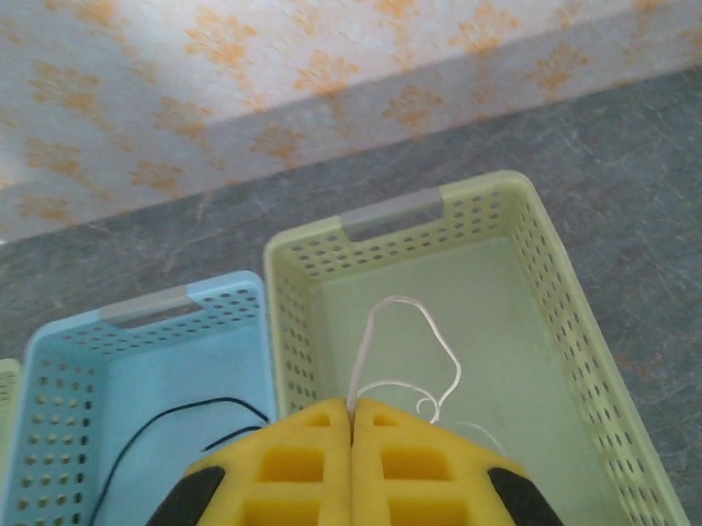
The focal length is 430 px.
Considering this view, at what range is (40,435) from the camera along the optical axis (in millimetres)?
335

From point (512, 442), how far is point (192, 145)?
39.8cm

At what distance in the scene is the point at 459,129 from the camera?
0.45 meters

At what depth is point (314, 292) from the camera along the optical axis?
401mm

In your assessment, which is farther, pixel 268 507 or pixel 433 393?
pixel 433 393

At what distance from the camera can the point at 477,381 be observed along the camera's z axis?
338 millimetres

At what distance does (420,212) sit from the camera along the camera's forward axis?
329 mm

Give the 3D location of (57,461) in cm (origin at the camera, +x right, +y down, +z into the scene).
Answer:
(-24.1, 16.4, 34.3)

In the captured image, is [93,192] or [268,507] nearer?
[268,507]

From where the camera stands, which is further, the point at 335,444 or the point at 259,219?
the point at 259,219

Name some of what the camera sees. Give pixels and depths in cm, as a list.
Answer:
- yellow-green basket (559,330): 31.4 cm

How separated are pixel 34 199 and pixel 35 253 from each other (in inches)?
2.95

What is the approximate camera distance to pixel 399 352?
0.36 m

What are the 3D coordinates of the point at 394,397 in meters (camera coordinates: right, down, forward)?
(0.032, 0.112, 0.347)

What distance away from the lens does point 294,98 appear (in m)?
0.40

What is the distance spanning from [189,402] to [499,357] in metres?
0.27

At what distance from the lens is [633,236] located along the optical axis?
1.186 ft

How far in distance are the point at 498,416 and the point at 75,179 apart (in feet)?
1.56
